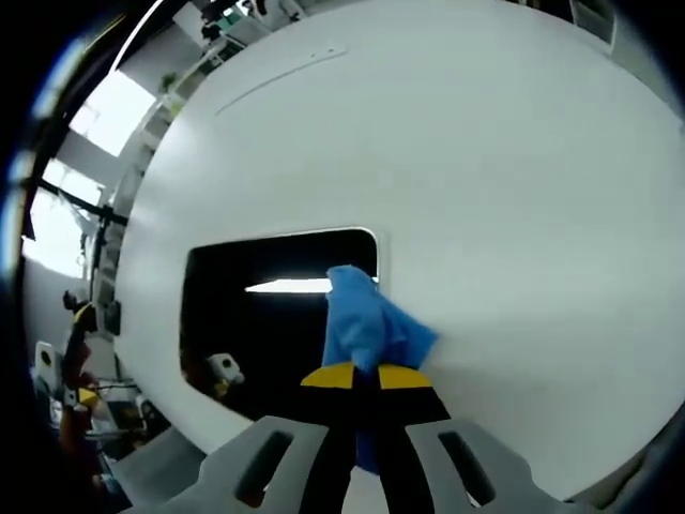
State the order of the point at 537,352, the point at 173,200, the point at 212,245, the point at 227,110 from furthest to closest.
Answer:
the point at 227,110 → the point at 173,200 → the point at 212,245 → the point at 537,352

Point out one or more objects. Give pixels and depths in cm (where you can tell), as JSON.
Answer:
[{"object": "blue cloth", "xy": [369, 328], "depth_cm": 10.6}, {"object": "round white table", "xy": [514, 193], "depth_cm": 12.6}, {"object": "mirror", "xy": [262, 328]}]

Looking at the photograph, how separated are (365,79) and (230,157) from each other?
19.7 cm

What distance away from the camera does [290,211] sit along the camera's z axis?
7.12 inches

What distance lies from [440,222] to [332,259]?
0.077 meters

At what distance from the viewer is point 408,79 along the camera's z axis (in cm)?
18.3

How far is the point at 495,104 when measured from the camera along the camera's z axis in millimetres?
145

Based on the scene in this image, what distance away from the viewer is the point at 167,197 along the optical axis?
0.304m

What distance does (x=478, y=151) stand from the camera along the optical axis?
141 millimetres

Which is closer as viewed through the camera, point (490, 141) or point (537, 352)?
point (537, 352)

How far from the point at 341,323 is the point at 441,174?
0.123 m

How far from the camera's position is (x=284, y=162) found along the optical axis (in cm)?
20.1

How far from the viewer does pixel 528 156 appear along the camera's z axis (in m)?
0.127

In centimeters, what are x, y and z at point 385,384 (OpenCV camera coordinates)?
(1.3, 5.1, 8.3)

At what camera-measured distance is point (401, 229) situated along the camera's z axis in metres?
0.147

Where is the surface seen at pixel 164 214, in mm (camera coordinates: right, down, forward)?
(-342, -84, 290)

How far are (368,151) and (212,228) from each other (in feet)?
0.609

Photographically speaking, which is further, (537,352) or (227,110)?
(227,110)
